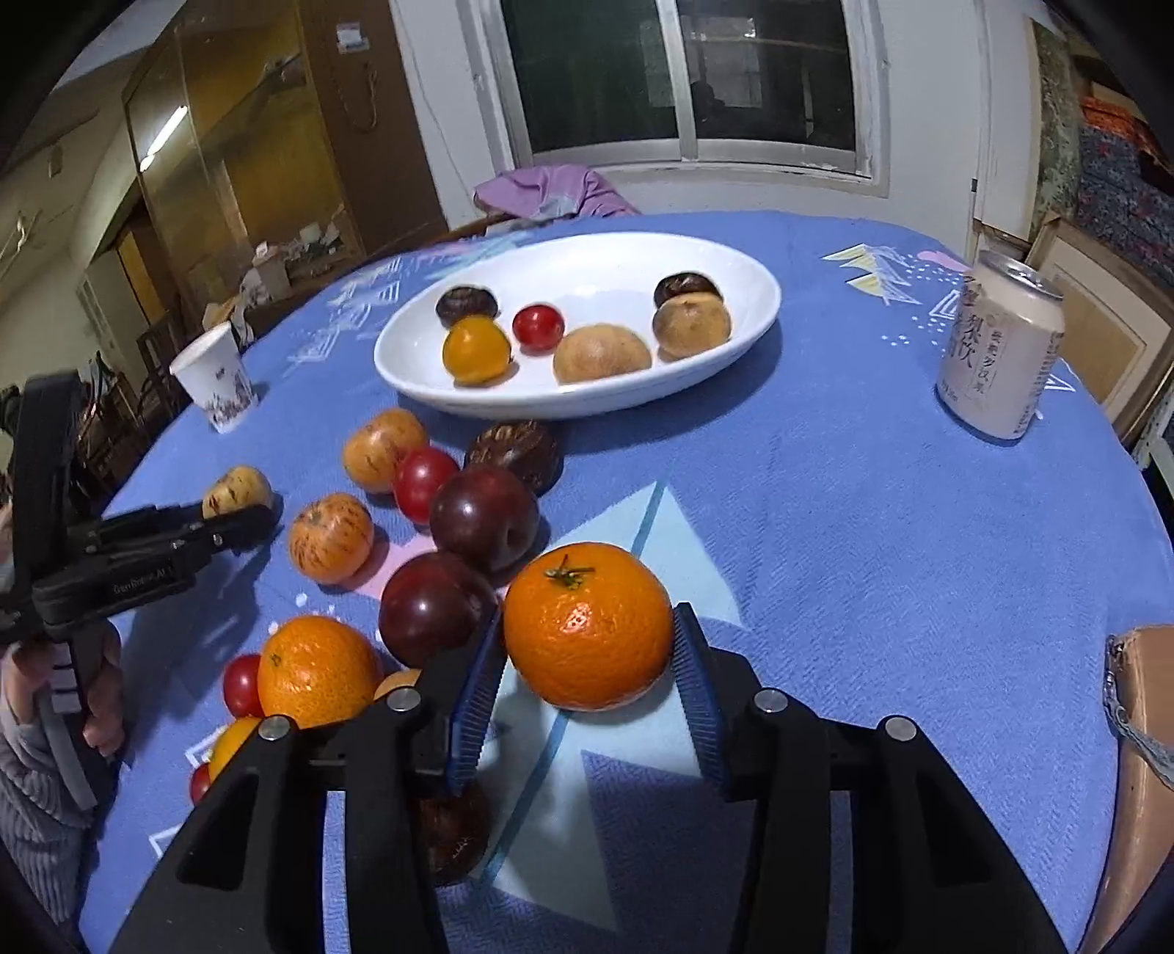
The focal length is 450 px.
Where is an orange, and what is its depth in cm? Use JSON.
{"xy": [588, 614], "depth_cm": 10.4}
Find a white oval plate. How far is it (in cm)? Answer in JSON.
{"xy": [605, 276], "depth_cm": 33.6}
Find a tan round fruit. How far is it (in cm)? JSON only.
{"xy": [376, 448], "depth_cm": 18.2}
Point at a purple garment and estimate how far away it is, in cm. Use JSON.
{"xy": [540, 194], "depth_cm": 92.7}
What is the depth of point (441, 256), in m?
0.49
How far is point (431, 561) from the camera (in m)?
0.13
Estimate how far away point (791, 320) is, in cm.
26.8
